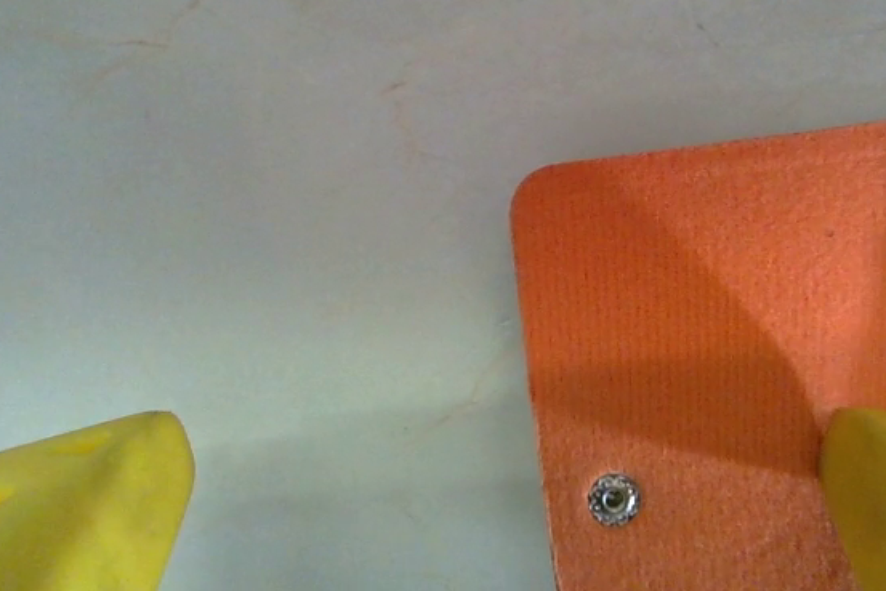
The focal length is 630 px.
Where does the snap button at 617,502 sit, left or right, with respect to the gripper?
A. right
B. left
A
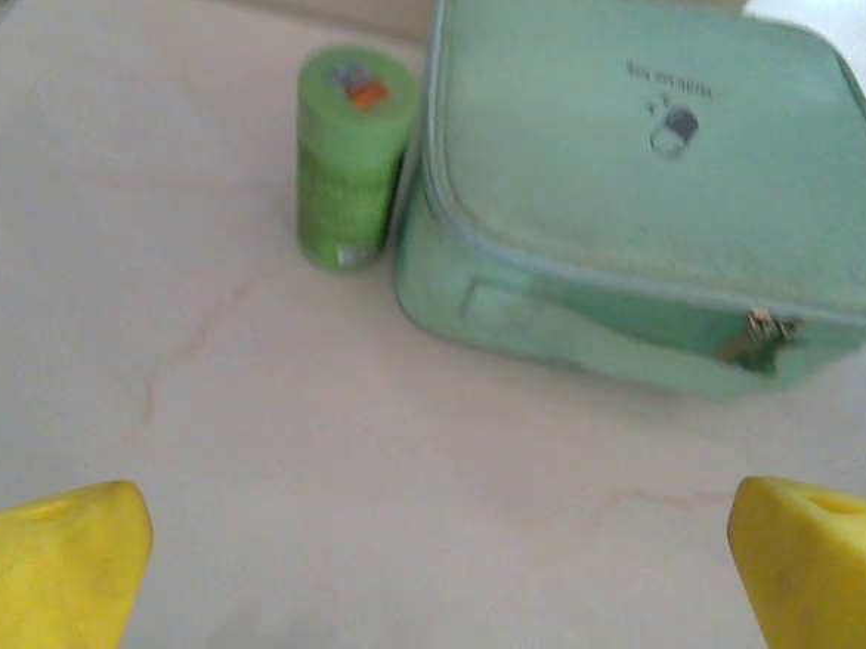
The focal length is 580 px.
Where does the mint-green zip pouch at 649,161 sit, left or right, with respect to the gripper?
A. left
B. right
B
